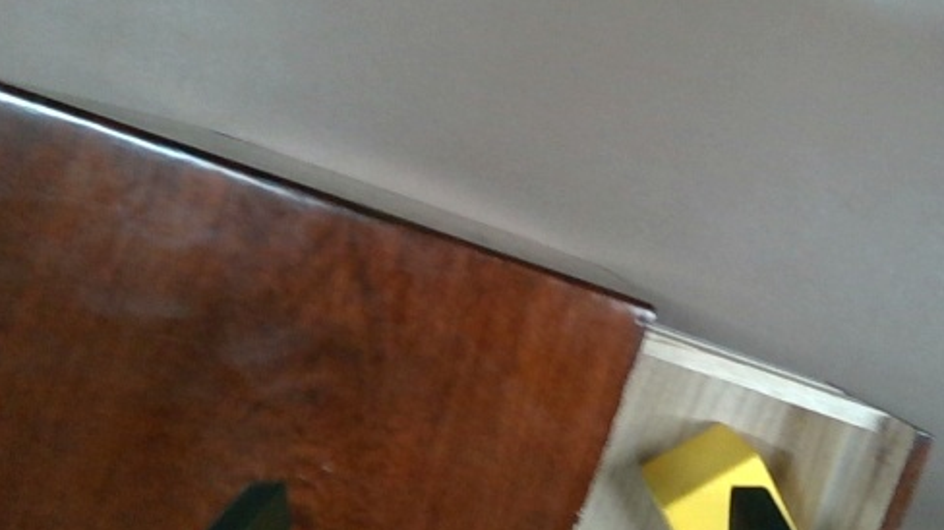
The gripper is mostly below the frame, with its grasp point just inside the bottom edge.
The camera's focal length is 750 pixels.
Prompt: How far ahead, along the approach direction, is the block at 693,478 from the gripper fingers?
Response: About 16.8 cm

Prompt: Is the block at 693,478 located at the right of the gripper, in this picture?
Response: Yes

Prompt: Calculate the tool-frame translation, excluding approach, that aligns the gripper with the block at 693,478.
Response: Right by 7.2 cm, then down by 6.0 cm

